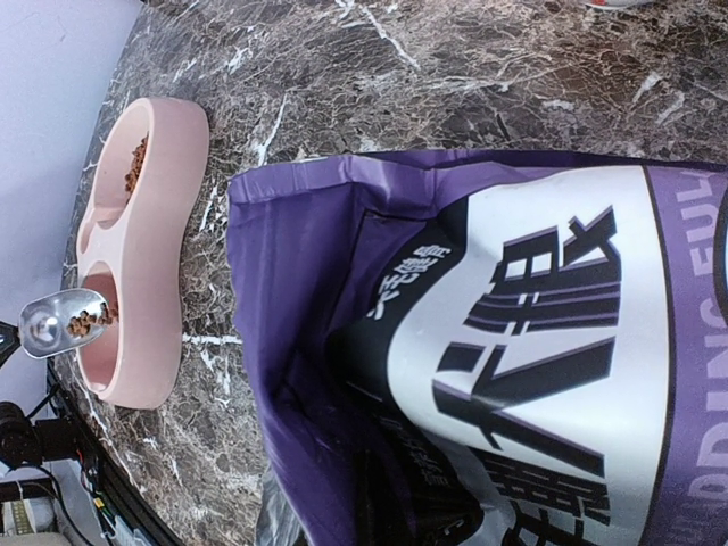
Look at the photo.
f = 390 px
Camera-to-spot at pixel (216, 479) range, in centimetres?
26.8

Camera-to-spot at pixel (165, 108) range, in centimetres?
29.2

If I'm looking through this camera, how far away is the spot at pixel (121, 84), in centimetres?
48.7

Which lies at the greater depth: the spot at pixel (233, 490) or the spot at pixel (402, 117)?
spot at pixel (233, 490)

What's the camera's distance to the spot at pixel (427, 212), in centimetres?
11.2

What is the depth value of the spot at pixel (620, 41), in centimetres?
14.4

